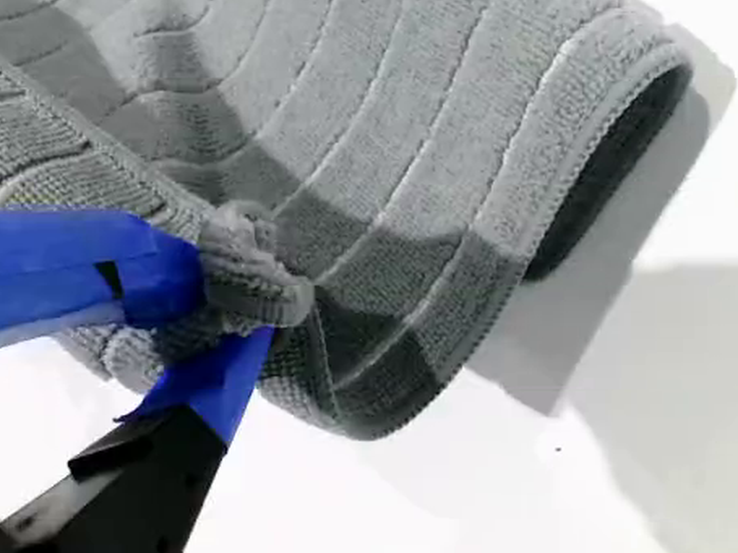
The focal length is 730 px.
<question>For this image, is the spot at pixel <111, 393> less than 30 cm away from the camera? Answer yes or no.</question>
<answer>No</answer>
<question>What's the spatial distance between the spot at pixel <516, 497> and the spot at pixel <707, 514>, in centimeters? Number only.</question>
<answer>5.5</answer>
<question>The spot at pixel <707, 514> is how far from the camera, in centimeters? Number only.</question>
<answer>19.1</answer>
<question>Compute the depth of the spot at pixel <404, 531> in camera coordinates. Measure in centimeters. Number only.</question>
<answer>26.5</answer>
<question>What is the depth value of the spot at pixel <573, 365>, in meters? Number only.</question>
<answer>0.204</answer>
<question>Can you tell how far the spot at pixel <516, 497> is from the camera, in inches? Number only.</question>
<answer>9.0</answer>
